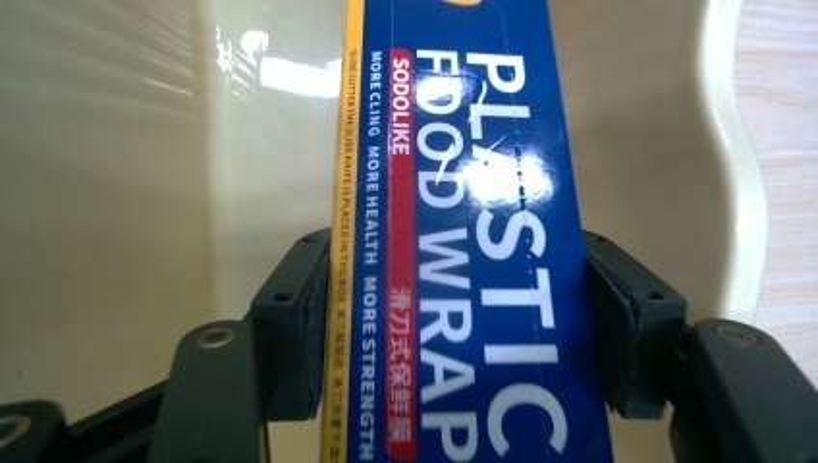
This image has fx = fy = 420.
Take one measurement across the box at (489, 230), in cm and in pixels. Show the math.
True size ≈ 5.0 cm
Edges: (334, 230), (579, 230)
Size in pixels = 579 - 334 = 245 px
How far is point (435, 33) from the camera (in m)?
0.10
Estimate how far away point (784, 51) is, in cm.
25.3
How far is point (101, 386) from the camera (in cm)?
11.9
